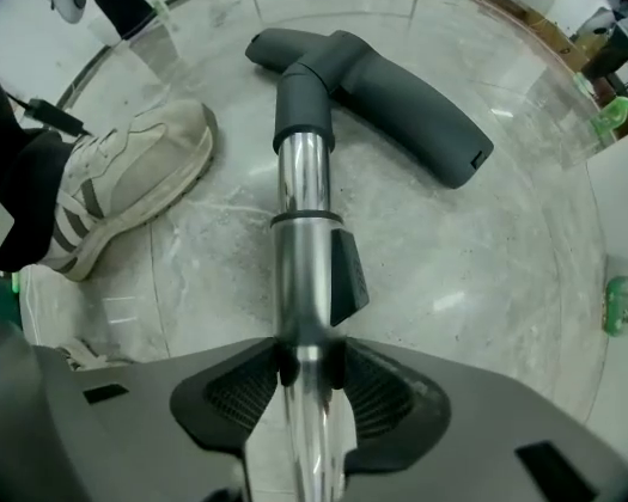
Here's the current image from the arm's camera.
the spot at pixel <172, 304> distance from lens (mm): 109
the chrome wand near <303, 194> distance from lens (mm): 96
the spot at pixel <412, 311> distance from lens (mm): 114
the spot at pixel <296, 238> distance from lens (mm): 92
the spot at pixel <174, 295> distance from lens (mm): 111
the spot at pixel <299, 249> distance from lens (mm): 92
